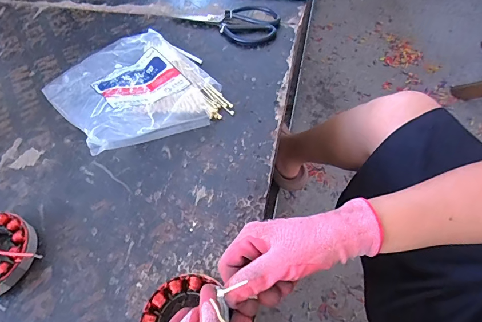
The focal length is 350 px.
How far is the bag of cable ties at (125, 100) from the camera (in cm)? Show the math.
Edges: (90, 153), (217, 81)
Real size ≈ 21.2 cm
Size in the image = √((217 - 90)² + (153 - 81)²) = 146 px
Distance = focal length · real size / size in the image = 350 · 21.2 / 146 = 50.8 cm
